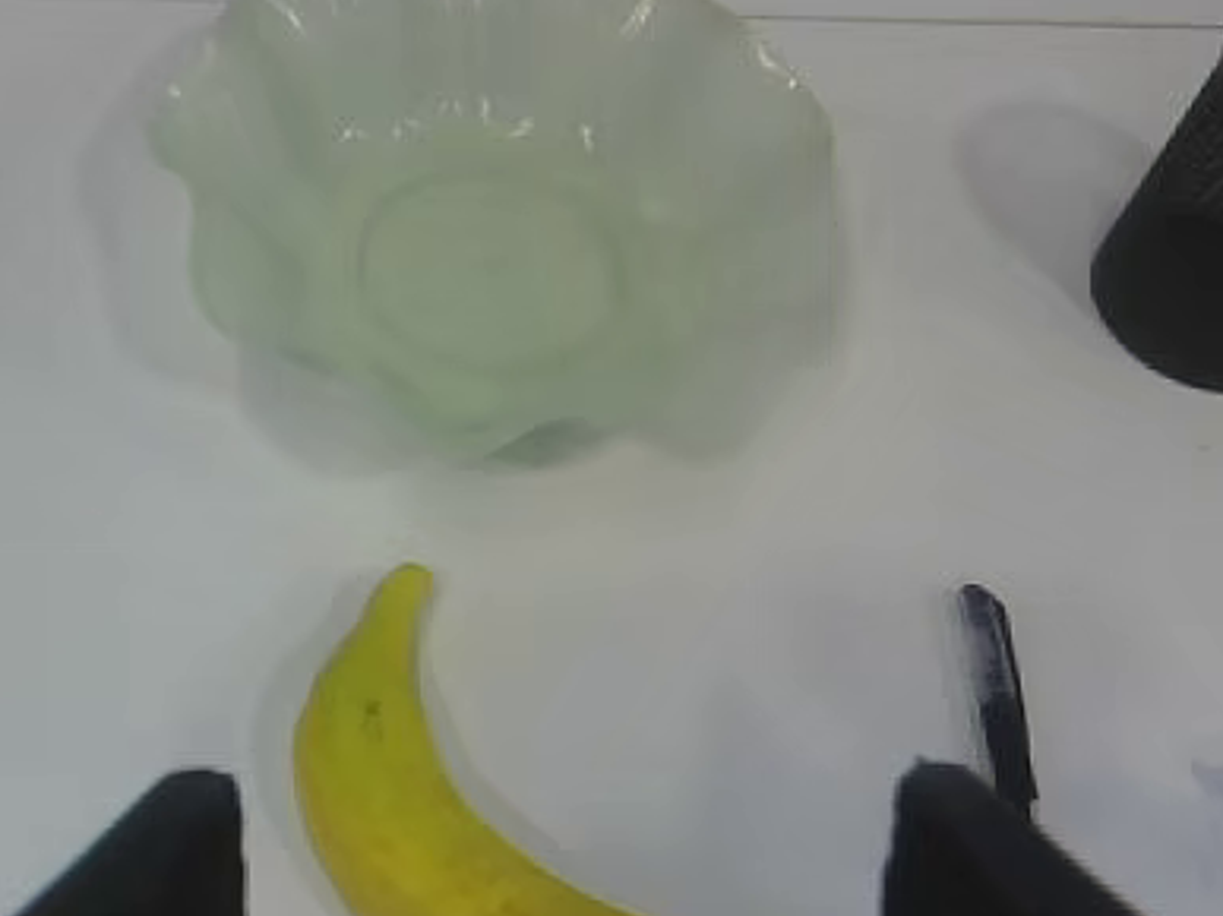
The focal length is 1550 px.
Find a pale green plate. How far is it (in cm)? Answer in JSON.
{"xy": [504, 175], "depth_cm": 54.9}
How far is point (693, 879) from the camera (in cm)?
42.3
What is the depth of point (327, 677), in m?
0.410
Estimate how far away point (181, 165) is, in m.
0.468
